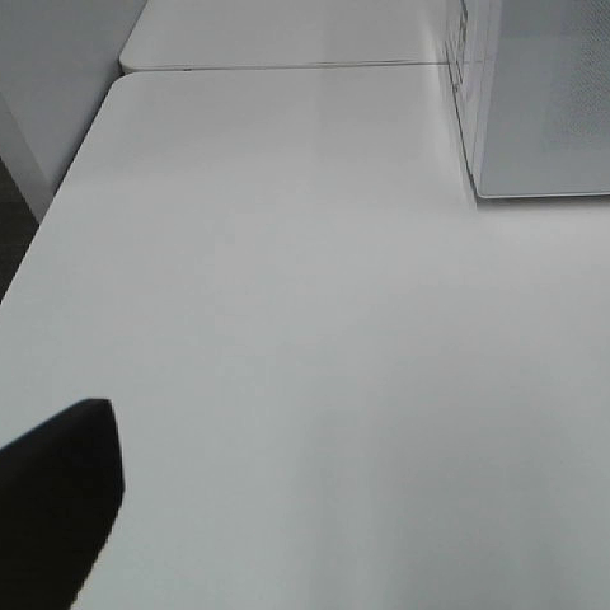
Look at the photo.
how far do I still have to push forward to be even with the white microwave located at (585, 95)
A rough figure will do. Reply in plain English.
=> Roughly 35 cm ahead of the tips.
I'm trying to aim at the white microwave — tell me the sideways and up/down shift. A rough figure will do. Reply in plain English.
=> Go 15 cm right and 4 cm up.
